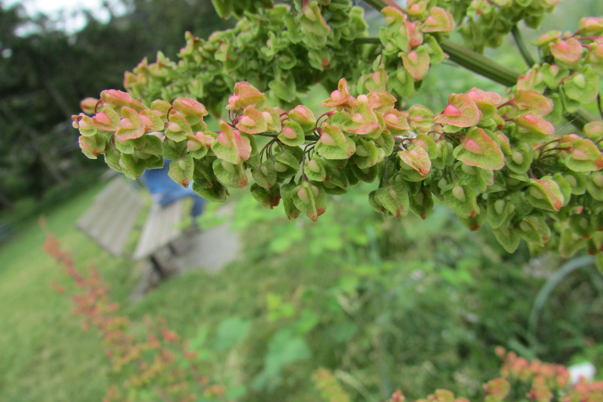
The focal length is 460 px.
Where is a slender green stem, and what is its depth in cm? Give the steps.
Position in the image: (483, 67)
Opposite edges: (366, 2), (594, 119)
Apparent span = √((594 - 366)² + (119 - 2)²) = 256 px
Real span ≈ 5.7 cm
Depth = focal length × real span / apparent span = 460 × 5.7 / 256 = 10.2 cm
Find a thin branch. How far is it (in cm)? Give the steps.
Position in the image: (522, 46)
Opposite edges: (513, 25), (532, 67)
Apparent span = √((532 - 513)² + (67 - 25)²) = 46 px
Real span ≈ 1.1 cm
Depth = focal length × real span / apparent span = 460 × 1.1 / 46 = 11.0 cm
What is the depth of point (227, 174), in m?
0.075
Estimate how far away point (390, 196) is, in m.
0.081
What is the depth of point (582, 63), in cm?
9.2
